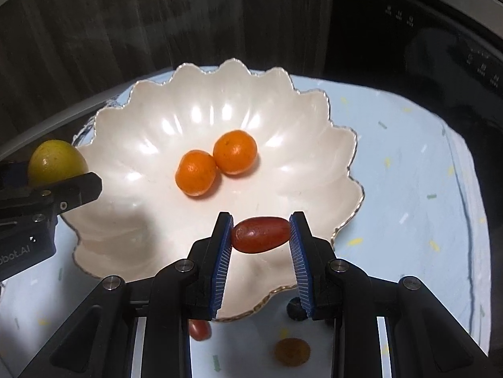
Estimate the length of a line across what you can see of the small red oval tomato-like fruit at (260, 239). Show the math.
Physical size: about 1.7 cm
Endpoints: (260, 216), (260, 252)
Size in the image = 252 - 216 = 36 px
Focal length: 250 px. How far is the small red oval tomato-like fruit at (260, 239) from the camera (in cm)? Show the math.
Depth = focal length * physical size / size in the image = 250 * 1.7 / 36 = 11.8 cm
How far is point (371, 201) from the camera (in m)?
0.243
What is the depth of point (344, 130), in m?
0.222
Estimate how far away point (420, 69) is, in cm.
37.3
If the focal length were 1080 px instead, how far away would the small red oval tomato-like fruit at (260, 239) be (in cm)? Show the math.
Depth = focal length * physical size / size in the image = 1080 * 1.7 / 36 = 51.0 cm
